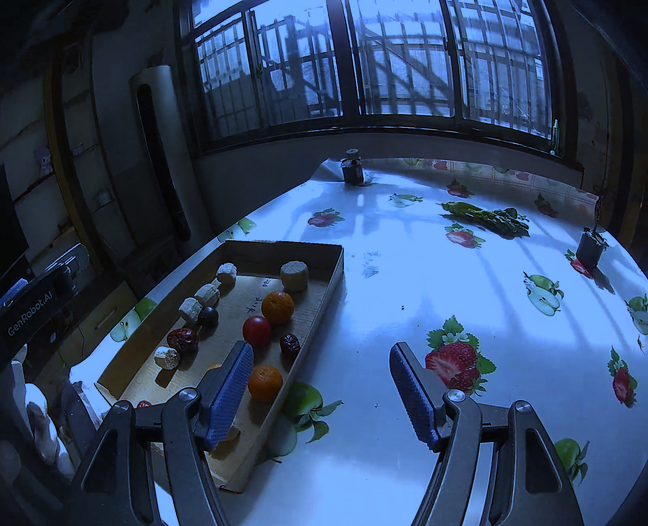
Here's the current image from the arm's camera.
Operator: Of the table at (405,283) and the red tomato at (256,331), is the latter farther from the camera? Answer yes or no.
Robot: No.
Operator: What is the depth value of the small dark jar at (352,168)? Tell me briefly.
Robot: Roughly 63.2 cm.
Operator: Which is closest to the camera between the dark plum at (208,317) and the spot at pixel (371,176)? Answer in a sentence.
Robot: The dark plum at (208,317) sits closer.
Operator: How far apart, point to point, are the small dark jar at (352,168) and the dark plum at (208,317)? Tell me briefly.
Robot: Around 55.0 cm.
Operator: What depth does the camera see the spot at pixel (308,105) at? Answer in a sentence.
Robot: It's roughly 131.1 cm from the lens.
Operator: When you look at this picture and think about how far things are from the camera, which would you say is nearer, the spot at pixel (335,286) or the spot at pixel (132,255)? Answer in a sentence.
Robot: The closer one is the spot at pixel (335,286).
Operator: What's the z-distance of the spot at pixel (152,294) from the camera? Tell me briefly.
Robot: Depth: 32.0 cm.
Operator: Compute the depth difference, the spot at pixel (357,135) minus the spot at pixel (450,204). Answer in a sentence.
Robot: The spot at pixel (357,135) is farther by 74.7 cm.
